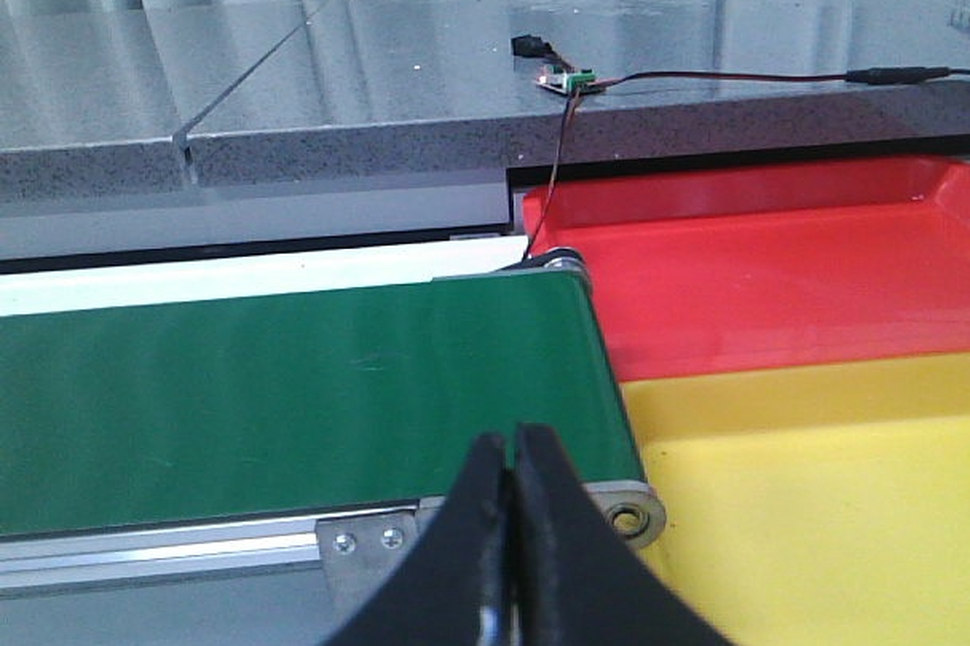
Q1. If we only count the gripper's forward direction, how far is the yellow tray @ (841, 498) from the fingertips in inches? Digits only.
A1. 7.3

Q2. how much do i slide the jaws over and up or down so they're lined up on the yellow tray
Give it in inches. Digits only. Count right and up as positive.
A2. [5.5, -5.4]

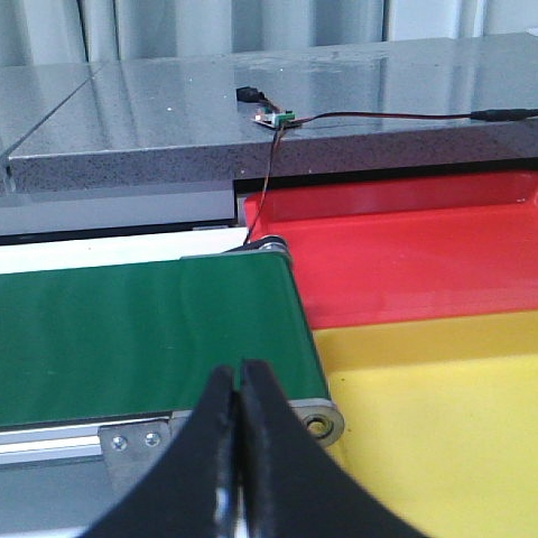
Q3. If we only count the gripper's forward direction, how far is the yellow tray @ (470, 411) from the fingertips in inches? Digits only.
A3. 7.4

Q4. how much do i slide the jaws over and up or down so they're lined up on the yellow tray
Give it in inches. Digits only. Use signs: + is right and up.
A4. [5.5, -5.4]

